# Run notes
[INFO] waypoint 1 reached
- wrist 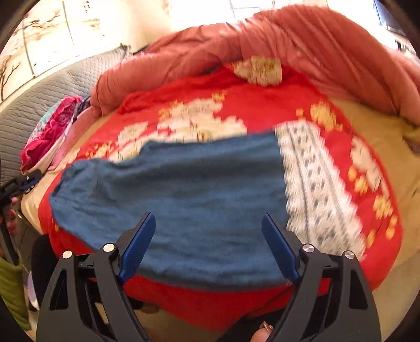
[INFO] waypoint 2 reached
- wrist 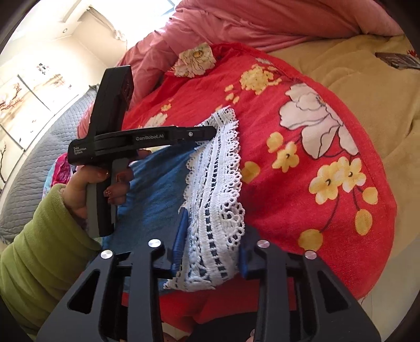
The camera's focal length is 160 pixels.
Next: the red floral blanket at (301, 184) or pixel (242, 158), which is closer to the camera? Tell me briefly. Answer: The red floral blanket at (301, 184) is nearer the lens.
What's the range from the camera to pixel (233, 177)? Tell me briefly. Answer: I'd estimate 11 centimetres.
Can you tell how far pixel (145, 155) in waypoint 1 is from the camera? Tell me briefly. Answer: It's roughly 26 centimetres from the lens.
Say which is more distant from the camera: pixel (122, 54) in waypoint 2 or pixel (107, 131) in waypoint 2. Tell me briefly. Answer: Pixel (122, 54) in waypoint 2 sits farther back.
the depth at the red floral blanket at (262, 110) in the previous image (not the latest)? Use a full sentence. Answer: The red floral blanket at (262, 110) in the previous image (not the latest) sits about 32 centimetres away.
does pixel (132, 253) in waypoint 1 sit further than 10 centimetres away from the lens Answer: No
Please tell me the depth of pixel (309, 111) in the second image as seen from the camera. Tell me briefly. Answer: Approximately 12 centimetres.
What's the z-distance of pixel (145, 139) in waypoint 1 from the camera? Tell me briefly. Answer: Close to 37 centimetres.
